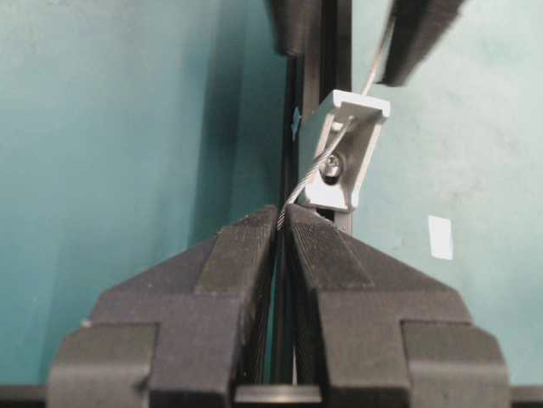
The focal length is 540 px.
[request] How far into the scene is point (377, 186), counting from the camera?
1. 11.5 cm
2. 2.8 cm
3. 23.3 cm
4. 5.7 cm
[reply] 3
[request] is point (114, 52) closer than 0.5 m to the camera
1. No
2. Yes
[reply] 2
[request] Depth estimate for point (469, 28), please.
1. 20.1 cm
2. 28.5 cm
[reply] 2
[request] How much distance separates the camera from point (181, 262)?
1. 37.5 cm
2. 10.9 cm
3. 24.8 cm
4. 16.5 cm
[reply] 2
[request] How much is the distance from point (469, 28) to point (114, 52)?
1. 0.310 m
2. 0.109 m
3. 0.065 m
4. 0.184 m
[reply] 4
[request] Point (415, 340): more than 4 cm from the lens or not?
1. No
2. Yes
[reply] 2
